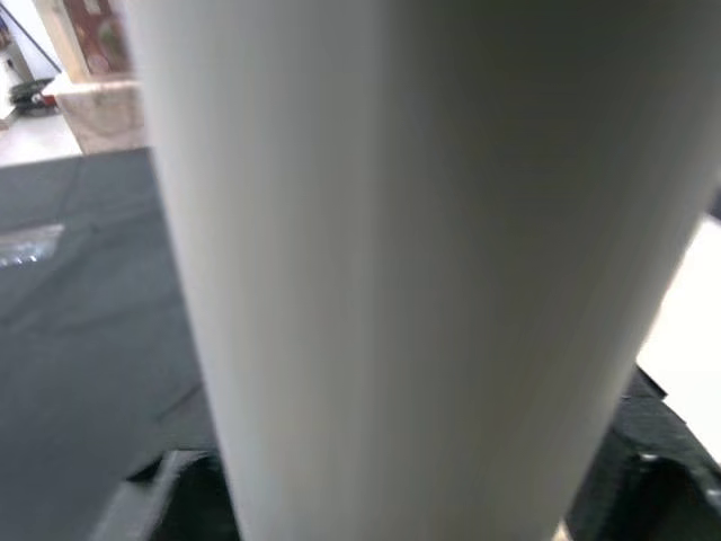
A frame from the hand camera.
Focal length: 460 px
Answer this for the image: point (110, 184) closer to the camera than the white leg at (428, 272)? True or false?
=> False.
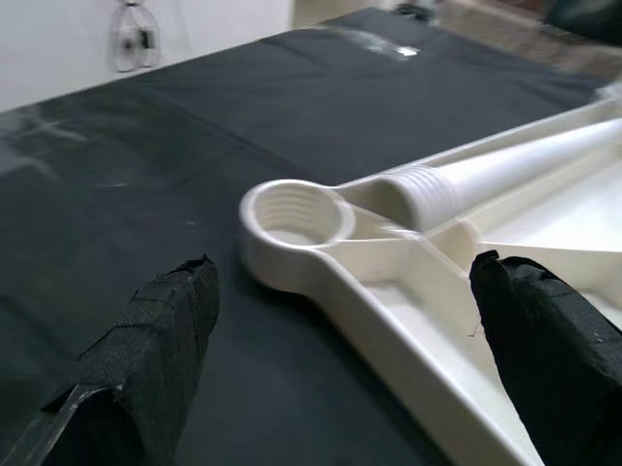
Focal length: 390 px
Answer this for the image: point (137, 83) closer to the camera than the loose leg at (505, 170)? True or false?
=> False.
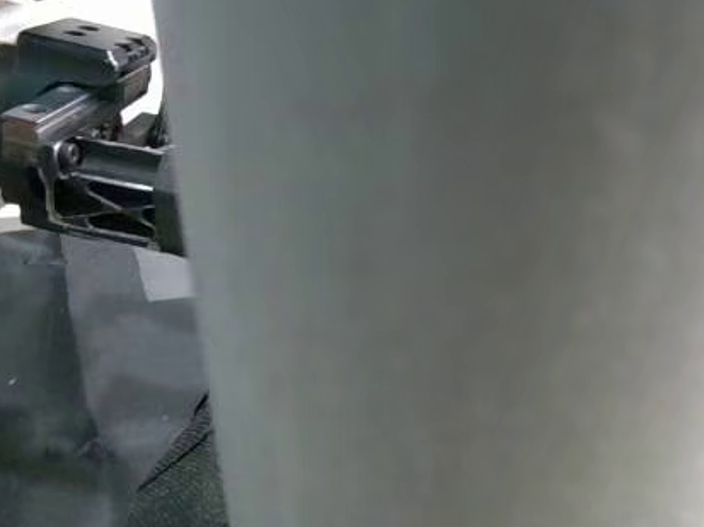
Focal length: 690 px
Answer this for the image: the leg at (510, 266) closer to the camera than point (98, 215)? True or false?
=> True.
